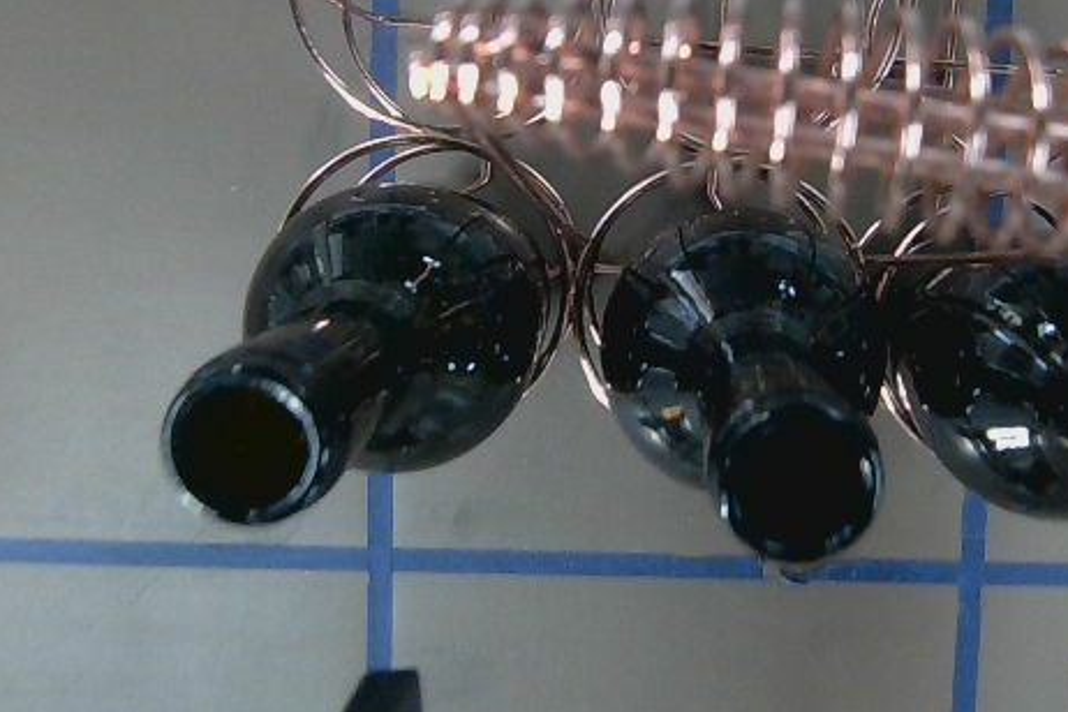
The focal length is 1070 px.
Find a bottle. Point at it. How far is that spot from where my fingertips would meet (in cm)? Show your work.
Where the fingertips would meet: pixel (742, 685), depth ≈ 16.0 cm
Bottle: pixel (396, 297), depth ≈ 22.8 cm
Ahead = object depth − fingertip depth = 22.8 − 16.0 = 6.8 cm
Right of the fingertips ≈ -6.9 cm
Down from the fingertips ≈ -5.7 cm
Distance = √(ahead² + right² + down²) = √(6.8² + (-6.9)² + (-5.7)²) = 11.2 cm
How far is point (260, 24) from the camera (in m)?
0.409
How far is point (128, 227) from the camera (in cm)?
41.5
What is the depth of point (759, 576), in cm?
43.1
